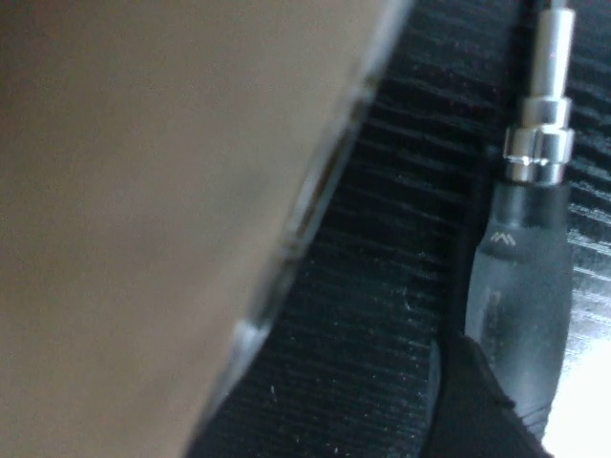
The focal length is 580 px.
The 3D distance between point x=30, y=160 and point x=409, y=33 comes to 85 millimetres.
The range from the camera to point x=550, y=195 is 112 millimetres.
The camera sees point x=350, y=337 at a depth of 136 millimetres.
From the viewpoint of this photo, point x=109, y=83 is 121 millimetres away.
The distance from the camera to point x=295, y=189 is 126 millimetres.
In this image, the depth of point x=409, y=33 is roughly 115 millimetres.
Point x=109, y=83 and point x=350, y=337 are 77 millimetres apart.
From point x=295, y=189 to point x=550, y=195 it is 51 millimetres.
